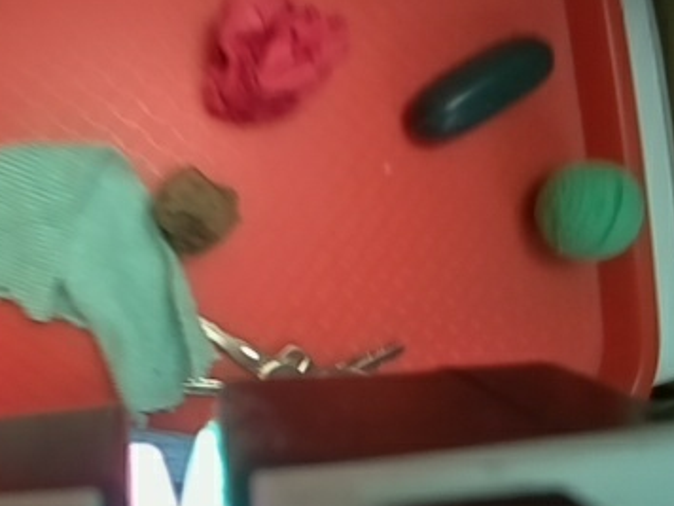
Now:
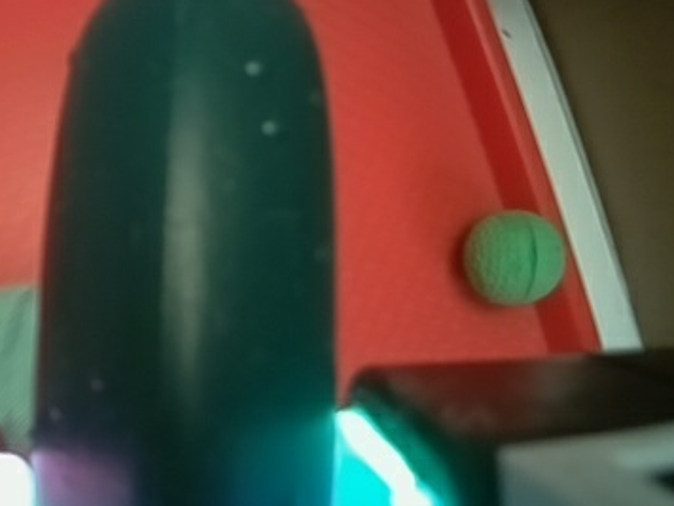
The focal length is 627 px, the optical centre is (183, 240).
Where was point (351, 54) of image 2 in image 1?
out of view
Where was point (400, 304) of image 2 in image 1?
[469, 250]
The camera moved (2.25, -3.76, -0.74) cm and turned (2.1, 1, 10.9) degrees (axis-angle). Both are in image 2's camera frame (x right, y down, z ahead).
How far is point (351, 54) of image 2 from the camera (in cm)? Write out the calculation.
Same point in image 1: out of view, so can't triangulate
Depth by eye ≈ 28.5 cm
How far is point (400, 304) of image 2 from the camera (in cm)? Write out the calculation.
Same point in image 1: (469, 250)
Lens distortion: small
Without the rotation = (469, 250) rotated by (-2.1, -1, -10.9) degrees = (455, 220)
Disparity in y = 220 - 304 = -84 px
Pixels from centre = 220 - 240 = -20 px
Depth = (focal length · move down - pixels from centre · move ahead) / disparity = (627 · (-3.76) - (-20) · (-0.74)) / (-84) = (-2357.52 - 14.8) / (-84) = -2372.32 / (-84) = 28.2 cm
